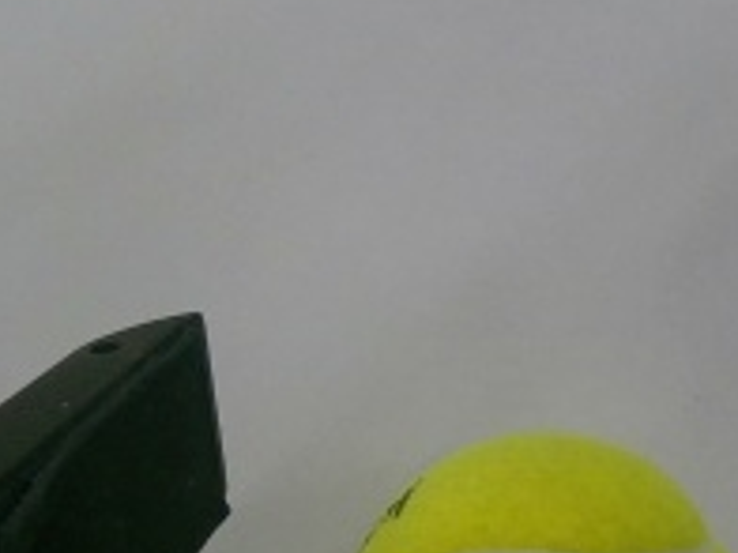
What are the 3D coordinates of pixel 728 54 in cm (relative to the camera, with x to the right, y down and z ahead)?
(12.2, -7.6, 26.5)

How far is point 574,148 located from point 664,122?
0.035 meters

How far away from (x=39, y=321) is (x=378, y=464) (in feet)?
0.256

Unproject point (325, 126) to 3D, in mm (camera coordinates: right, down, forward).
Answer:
(-10, -40, 228)

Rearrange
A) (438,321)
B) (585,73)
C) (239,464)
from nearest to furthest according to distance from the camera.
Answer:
(239,464) < (438,321) < (585,73)

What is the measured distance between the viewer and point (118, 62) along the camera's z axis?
0.232m

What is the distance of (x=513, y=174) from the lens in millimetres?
227

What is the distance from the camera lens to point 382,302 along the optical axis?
0.200 metres

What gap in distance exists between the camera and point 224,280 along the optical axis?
200 millimetres

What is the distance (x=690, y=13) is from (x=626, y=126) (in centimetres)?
6.5

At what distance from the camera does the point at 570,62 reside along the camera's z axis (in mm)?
254

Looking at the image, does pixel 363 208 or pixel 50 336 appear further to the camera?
pixel 363 208

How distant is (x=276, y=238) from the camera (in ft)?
0.681

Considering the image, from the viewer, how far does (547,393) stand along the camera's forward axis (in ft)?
0.626

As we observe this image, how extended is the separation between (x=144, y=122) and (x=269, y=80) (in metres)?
0.034

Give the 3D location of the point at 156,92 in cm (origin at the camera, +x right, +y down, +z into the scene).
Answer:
(-5.3, -4.7, 22.9)

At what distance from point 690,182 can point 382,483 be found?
0.131 m

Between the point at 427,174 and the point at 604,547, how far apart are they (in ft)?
0.443

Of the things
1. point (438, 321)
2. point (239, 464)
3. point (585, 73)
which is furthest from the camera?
point (585, 73)

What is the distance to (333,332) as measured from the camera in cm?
19.5

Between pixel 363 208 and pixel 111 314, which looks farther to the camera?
pixel 363 208

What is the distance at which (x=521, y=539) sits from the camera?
107 millimetres

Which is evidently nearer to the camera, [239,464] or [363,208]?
[239,464]
